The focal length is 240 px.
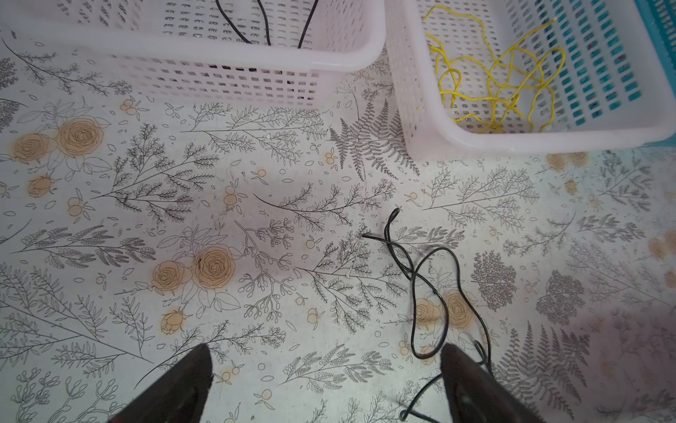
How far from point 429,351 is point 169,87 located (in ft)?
1.175

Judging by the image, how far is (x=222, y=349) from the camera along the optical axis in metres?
0.219

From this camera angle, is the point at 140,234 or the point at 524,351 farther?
the point at 524,351

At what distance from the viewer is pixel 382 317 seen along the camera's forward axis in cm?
24.7

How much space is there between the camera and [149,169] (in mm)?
241

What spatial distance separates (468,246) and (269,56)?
0.891ft

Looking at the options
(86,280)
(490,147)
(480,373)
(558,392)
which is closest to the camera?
(480,373)

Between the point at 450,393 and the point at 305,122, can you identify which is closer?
the point at 450,393

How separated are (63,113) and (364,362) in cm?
38.3

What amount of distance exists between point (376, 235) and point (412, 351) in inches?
4.49

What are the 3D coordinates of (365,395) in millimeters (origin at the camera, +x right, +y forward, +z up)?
(37, 230, -157)

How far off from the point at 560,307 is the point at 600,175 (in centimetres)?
19.6

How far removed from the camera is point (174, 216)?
0.235m

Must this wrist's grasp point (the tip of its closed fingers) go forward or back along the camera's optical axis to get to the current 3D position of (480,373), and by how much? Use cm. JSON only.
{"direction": "back", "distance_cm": 1.9}

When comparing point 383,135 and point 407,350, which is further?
point 383,135

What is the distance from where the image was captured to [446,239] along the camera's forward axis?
27.7 centimetres

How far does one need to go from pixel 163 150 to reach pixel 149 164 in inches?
0.73

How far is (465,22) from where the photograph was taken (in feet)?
1.134

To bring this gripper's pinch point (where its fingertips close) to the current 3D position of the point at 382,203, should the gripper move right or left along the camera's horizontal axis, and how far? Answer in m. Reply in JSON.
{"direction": "right", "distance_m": 0.063}

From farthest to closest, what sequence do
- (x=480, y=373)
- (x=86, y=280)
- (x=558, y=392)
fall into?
(x=558, y=392), (x=86, y=280), (x=480, y=373)

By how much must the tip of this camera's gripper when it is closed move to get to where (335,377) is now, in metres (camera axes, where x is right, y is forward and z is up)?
(0.008, 0.135, -0.089)

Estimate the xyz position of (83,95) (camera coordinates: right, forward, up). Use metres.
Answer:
(-0.253, 0.245, 0.124)

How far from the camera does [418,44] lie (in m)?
0.190

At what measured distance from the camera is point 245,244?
24.1cm

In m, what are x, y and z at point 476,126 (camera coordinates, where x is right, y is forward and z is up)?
(0.193, 0.308, 0.116)

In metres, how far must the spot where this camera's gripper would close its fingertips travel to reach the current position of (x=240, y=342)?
0.161

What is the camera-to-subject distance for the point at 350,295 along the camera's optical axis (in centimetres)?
24.7
